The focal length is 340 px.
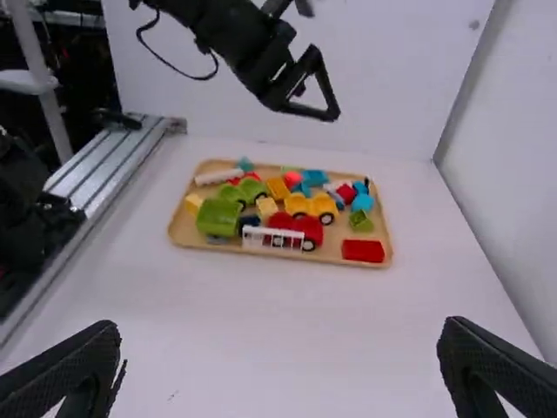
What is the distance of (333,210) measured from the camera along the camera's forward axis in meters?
0.617

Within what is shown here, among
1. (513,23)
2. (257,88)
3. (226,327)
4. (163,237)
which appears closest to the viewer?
(257,88)

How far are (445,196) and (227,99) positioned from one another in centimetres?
53.7

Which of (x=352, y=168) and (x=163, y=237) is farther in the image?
(x=352, y=168)

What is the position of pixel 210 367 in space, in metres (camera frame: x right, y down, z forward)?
(-0.082, 0.184, 0.403)

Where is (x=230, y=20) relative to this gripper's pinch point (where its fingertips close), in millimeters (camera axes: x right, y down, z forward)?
(-44, -203, 201)

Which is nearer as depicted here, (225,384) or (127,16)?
(225,384)

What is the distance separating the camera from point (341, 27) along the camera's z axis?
27.30 inches

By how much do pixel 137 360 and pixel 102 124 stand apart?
1.907 feet

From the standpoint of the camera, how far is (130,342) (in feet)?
1.373

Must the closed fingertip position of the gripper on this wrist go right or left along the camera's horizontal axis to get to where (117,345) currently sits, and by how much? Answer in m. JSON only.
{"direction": "left", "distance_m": 0.046}

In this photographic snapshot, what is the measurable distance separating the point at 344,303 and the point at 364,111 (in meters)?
0.489

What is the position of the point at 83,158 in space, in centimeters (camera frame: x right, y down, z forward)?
(-38.7, -10.8, 66.7)

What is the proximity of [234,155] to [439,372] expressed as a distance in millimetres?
585

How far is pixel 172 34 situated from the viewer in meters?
0.723

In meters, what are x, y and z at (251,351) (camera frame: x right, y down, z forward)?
(-0.036, 0.172, 0.424)

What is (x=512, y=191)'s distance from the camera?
59.1 centimetres

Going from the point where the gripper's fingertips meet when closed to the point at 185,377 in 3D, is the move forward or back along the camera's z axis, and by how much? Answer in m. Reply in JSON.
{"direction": "forward", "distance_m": 0.297}

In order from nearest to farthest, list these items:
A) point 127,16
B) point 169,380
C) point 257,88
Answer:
point 257,88 → point 169,380 → point 127,16

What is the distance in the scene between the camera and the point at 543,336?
0.487 m

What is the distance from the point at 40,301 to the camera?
1.461ft

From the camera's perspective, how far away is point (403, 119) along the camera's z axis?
0.806m

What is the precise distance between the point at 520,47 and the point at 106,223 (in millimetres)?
800

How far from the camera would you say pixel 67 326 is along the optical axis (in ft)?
1.399

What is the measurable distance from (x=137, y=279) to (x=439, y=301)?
17.72 inches

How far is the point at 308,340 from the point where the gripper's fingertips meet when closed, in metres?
0.373

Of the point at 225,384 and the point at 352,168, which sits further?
the point at 352,168
